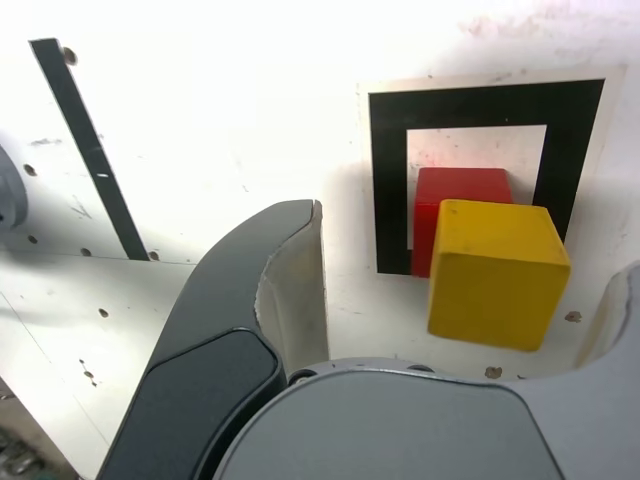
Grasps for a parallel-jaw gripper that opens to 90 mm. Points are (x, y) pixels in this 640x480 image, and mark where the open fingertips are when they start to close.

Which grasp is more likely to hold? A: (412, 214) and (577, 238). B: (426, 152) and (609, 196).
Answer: A

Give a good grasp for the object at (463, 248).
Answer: [[381, 244], [597, 272]]

